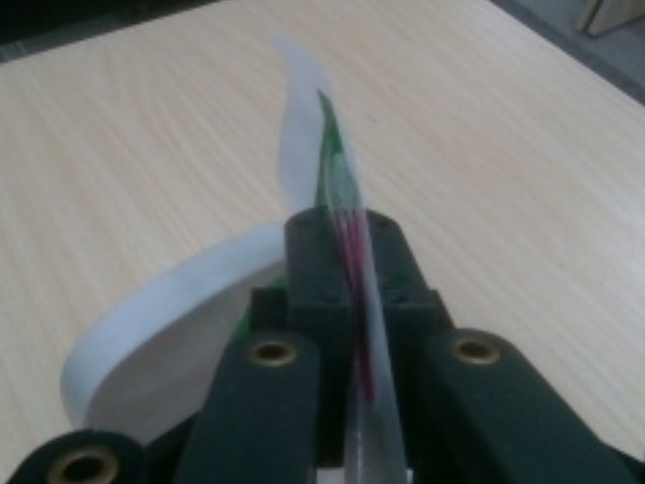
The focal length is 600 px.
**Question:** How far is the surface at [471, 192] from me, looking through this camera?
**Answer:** 0.401 metres

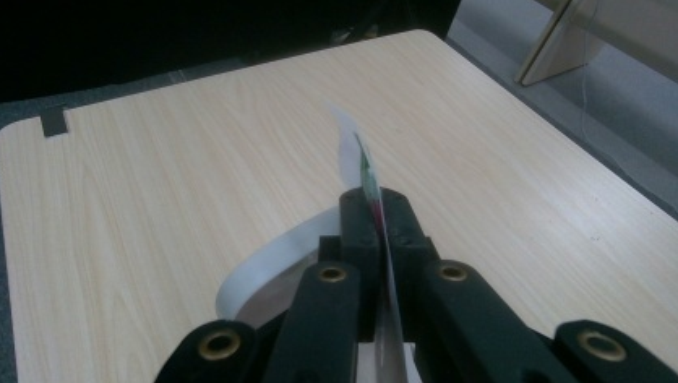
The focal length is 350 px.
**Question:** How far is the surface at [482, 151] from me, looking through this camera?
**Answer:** 0.421 metres

